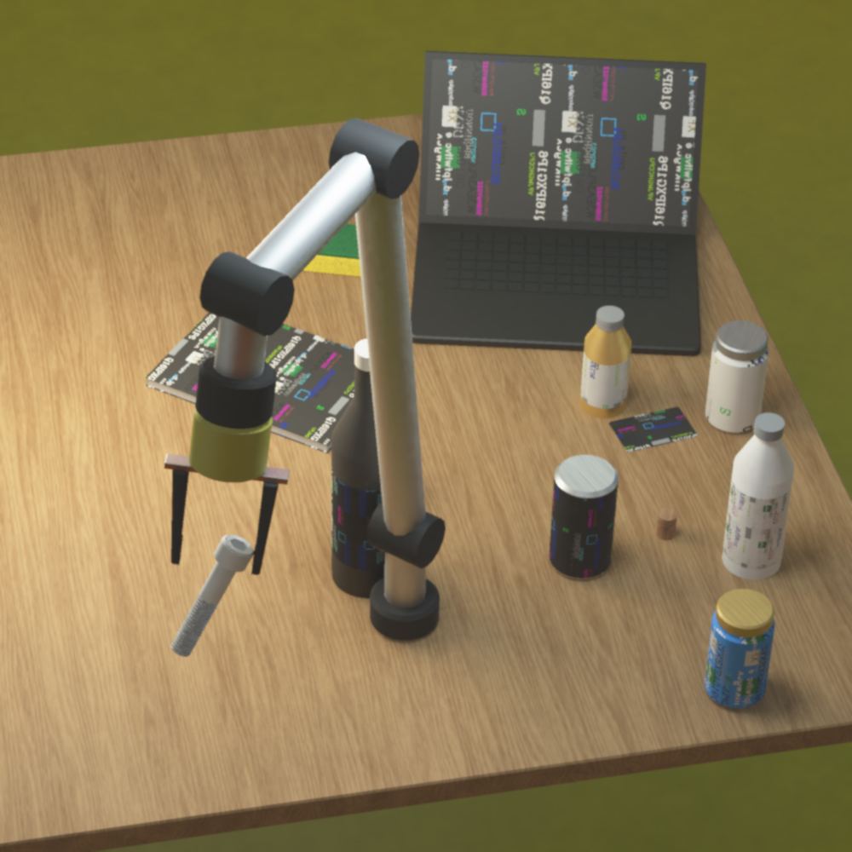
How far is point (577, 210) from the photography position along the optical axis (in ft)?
10.864

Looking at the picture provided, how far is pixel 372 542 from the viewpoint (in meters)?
2.732

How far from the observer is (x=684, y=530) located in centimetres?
292.6

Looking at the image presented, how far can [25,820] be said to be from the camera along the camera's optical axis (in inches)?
102.18

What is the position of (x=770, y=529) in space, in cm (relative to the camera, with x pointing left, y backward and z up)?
(-35.5, -282.6, -10.7)

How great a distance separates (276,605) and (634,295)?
654 mm

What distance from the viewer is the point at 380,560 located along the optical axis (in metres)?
2.804

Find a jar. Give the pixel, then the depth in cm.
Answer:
(737, 376), 299.0 cm

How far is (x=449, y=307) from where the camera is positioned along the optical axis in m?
3.194

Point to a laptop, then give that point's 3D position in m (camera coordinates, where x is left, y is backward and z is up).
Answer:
(558, 201), at (-0.160, -3.310, 0.271)

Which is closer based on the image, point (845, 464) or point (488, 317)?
point (488, 317)

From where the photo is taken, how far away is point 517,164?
10.837ft

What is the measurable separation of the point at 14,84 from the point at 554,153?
6.702 feet

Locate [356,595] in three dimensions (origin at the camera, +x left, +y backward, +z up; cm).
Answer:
(7.2, -283.6, -17.6)

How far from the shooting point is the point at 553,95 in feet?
10.779

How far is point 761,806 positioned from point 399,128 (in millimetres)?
1066

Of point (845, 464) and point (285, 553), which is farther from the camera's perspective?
point (845, 464)

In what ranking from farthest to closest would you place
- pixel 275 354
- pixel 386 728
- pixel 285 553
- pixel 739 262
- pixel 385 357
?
pixel 739 262
pixel 275 354
pixel 285 553
pixel 386 728
pixel 385 357

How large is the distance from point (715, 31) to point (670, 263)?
211.5 centimetres
